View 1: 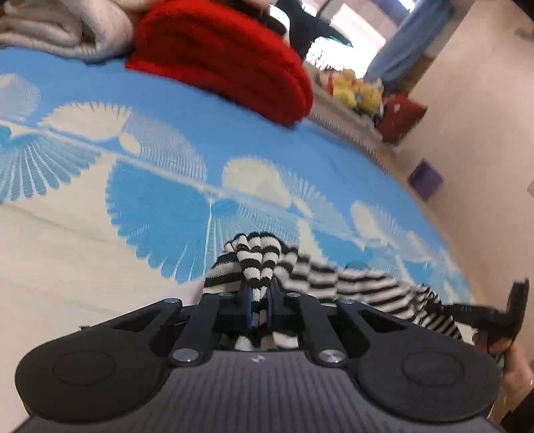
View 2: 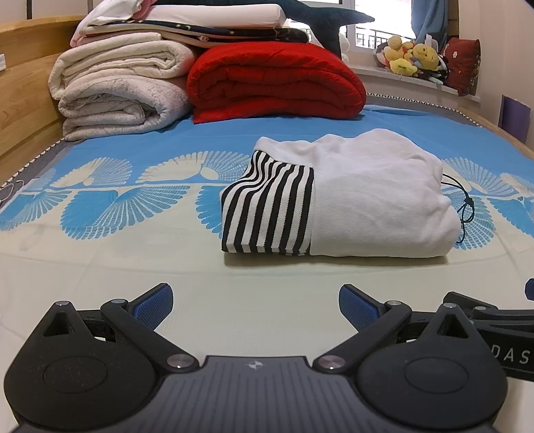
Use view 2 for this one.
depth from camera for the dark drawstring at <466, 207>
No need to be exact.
371 millimetres.
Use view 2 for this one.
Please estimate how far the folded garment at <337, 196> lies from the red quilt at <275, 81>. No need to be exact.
The distance is about 566 millimetres.
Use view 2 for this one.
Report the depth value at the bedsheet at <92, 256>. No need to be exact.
Close to 305 millimetres.
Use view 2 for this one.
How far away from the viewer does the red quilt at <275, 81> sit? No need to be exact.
The camera is 689 millimetres from the red quilt at <275, 81>.
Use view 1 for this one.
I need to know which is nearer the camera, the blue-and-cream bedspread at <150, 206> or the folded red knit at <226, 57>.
The blue-and-cream bedspread is closer to the camera.
